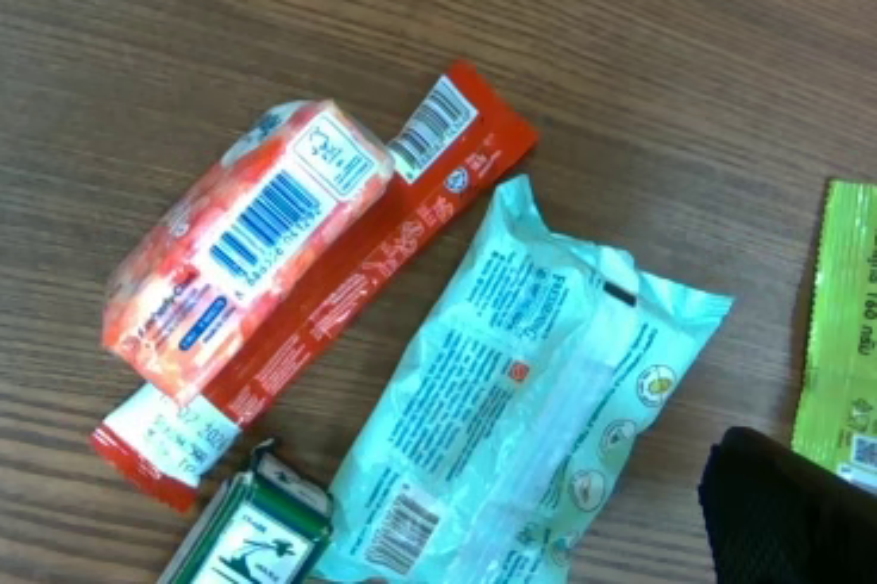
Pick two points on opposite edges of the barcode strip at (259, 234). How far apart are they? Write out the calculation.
Physical size ≈ 2.5 cm
Edges: (227, 269), (304, 187)
Size in the image = √((304 − 227)² + (269 − 187)²) = 112 px
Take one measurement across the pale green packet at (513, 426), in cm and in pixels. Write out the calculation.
Physical size ≈ 7.2 cm
Edges: (400, 364), (613, 481)
Size in the image = √((613 − 400)² + (481 − 364)²) = 243 px
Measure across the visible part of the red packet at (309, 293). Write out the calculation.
Physical size ≈ 15.3 cm
Edges: (131, 479), (497, 98)
Size in the image = √((497 − 131)² + (479 − 98)²) = 528 px
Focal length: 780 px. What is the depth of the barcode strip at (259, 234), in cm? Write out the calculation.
Distance = focal length × physical size / size in the image = 780 × 2.5 / 112 = 17.4 cm
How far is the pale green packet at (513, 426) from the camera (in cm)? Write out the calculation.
Distance = focal length × physical size / size in the image = 780 × 7.2 / 243 = 23.1 cm
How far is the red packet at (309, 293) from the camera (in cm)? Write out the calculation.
Distance = focal length × physical size / size in the image = 780 × 15.3 / 528 = 22.6 cm
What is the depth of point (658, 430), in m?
0.263
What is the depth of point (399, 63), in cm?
23.3
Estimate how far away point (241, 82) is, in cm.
22.1
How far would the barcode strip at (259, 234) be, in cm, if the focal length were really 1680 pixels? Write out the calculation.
Distance = focal length × physical size / size in the image = 1680 × 2.5 / 112 = 37.5 cm
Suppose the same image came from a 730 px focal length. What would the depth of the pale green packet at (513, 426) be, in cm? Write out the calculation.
Distance = focal length × physical size / size in the image = 730 × 7.2 / 243 = 21.6 cm
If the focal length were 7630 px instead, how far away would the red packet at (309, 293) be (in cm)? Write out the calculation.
Distance = focal length × physical size / size in the image = 7630 × 15.3 / 528 = 221.1 cm
